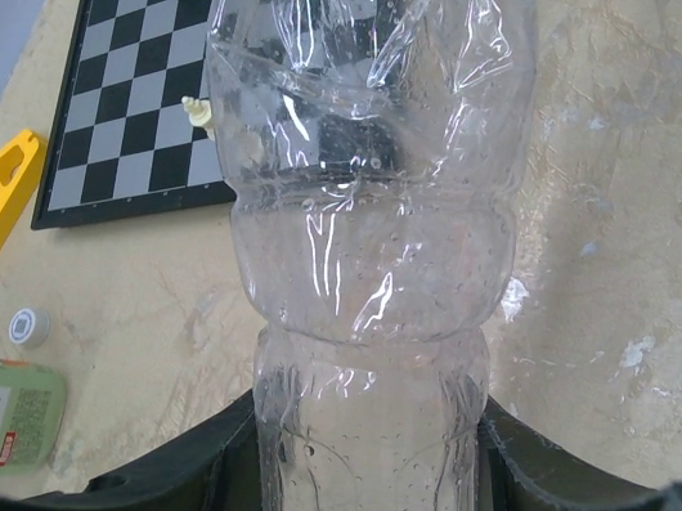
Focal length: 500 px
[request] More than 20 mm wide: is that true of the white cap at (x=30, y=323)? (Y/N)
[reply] Y
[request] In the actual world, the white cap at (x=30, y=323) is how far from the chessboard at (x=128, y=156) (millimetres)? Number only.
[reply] 154
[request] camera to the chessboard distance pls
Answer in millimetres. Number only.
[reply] 387
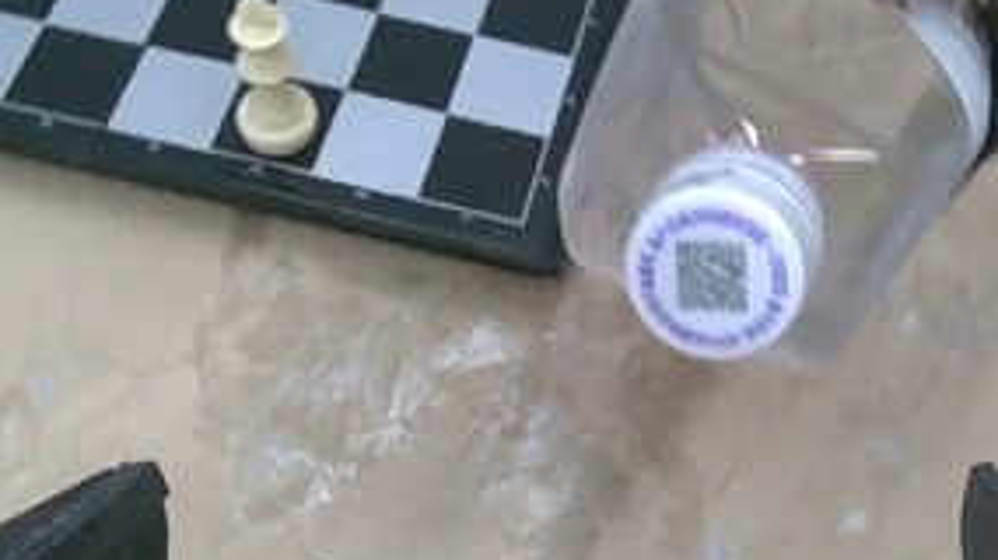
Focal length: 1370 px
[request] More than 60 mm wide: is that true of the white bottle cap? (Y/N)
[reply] N
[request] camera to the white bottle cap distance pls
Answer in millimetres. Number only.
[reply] 213
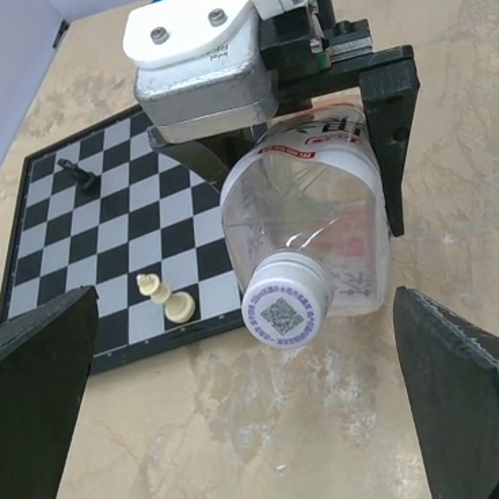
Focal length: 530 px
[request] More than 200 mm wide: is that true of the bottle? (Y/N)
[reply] N
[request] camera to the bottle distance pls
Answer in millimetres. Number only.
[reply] 224
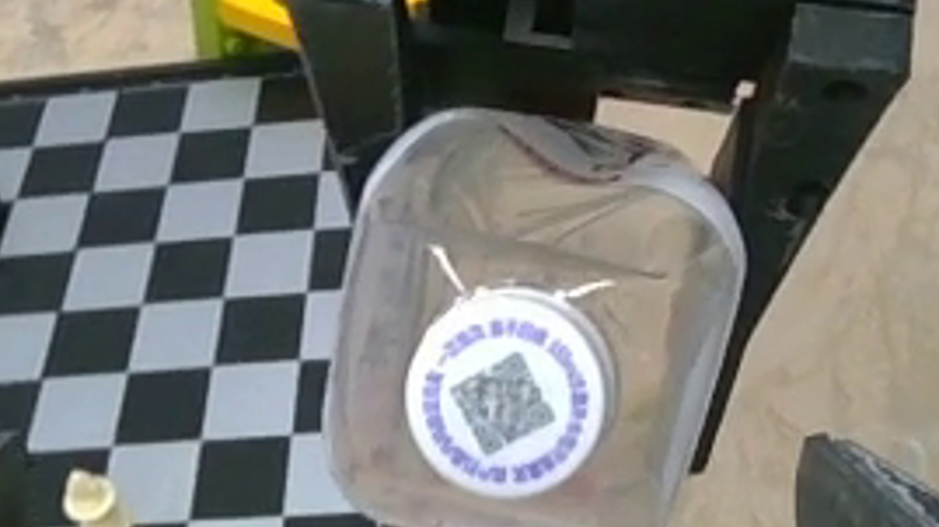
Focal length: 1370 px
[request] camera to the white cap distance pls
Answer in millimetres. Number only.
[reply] 197
